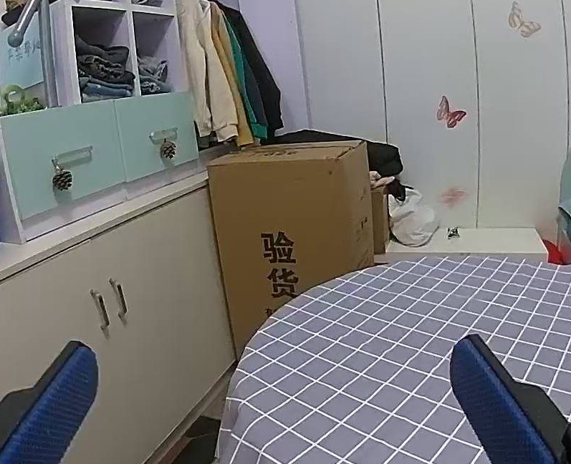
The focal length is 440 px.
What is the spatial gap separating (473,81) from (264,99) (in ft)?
2.823

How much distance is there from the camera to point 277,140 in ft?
5.836

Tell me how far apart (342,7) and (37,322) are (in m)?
1.646

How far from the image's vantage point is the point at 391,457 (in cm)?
34.6

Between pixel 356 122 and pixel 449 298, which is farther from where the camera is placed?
pixel 356 122

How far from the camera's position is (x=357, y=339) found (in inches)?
21.48

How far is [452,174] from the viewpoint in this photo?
1.781m

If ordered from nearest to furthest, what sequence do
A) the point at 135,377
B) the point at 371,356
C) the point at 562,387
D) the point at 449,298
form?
the point at 562,387 → the point at 371,356 → the point at 449,298 → the point at 135,377

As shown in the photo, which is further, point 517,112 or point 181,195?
point 517,112

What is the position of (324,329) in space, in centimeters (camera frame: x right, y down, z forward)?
(5.3, 13.0, 57.8)

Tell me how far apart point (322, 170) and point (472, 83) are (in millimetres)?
890

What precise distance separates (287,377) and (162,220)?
82.4 centimetres

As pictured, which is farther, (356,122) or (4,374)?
(356,122)

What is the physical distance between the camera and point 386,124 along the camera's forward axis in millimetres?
1816

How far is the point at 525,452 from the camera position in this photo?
0.230ft

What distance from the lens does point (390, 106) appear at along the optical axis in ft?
5.849

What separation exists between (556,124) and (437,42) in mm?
606

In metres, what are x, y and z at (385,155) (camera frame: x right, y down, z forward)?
(0.396, -0.304, 1.708)

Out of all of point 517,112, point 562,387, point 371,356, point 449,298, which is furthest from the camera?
point 517,112

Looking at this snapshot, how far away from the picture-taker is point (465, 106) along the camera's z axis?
166.9 centimetres

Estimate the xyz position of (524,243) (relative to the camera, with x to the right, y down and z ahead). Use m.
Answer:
(0.948, 0.050, 1.569)

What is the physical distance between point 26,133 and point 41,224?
0.218m

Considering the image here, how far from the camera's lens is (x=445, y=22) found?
5.183ft
